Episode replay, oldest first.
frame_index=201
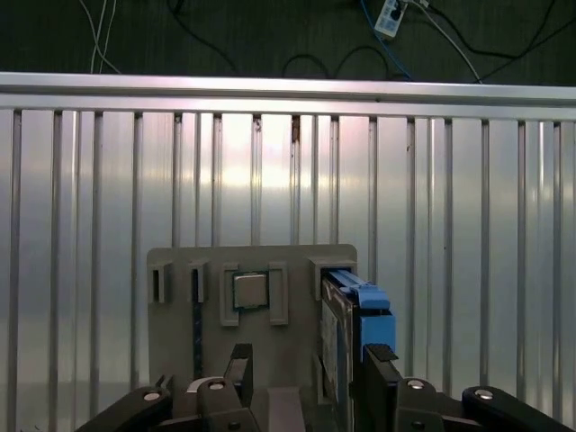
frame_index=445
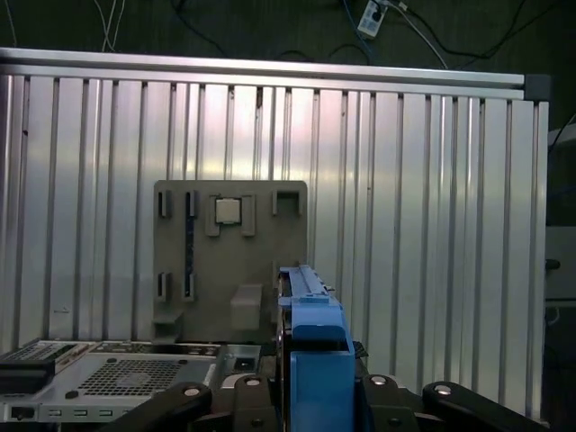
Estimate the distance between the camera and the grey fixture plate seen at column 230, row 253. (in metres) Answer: 0.485
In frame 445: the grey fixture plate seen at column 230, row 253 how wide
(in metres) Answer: 0.204
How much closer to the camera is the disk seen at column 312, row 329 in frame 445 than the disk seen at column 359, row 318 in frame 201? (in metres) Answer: 0.087
